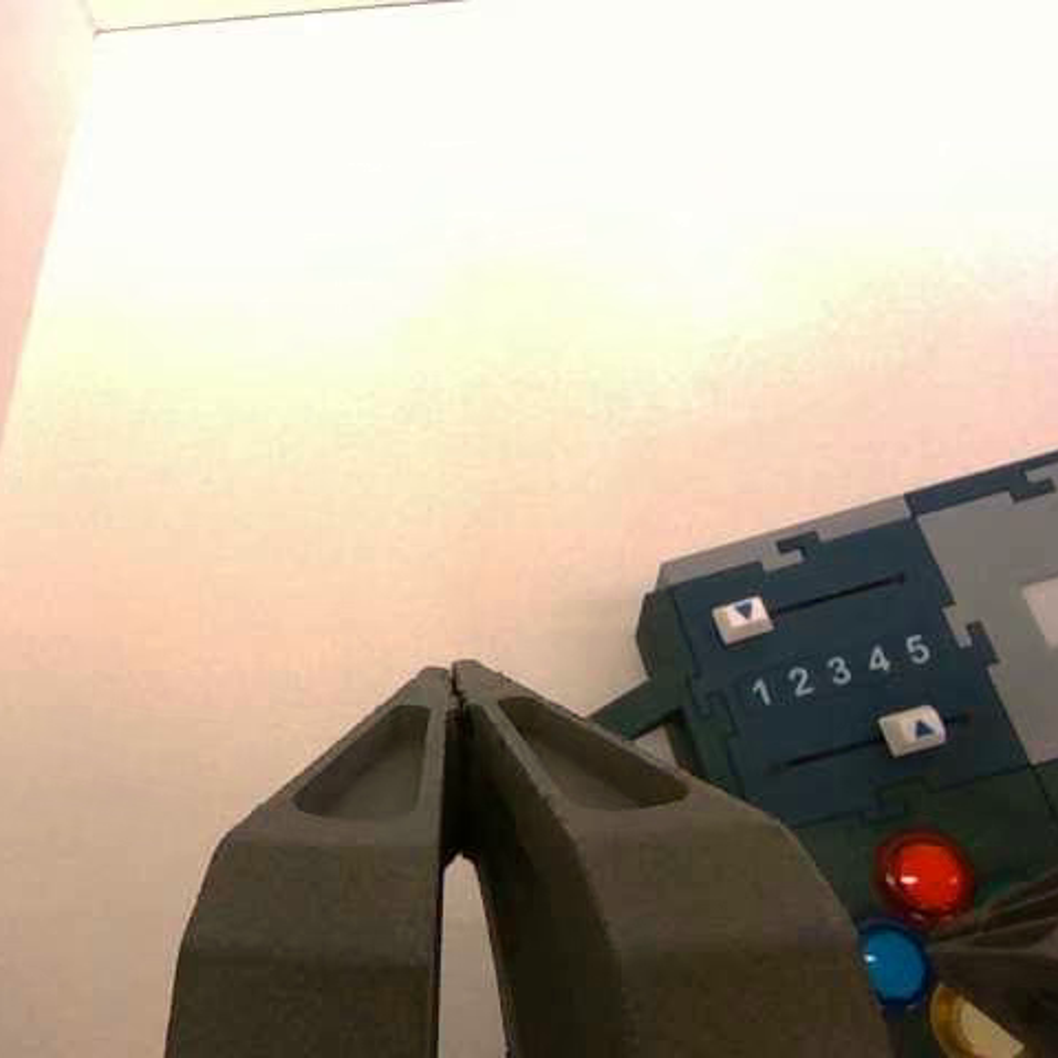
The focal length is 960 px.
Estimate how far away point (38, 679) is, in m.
0.52
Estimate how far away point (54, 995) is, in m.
0.46
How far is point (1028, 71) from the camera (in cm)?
52.9
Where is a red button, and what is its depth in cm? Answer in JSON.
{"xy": [926, 880], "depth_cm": 32.8}
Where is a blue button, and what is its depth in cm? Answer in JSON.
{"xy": [889, 942], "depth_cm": 32.4}
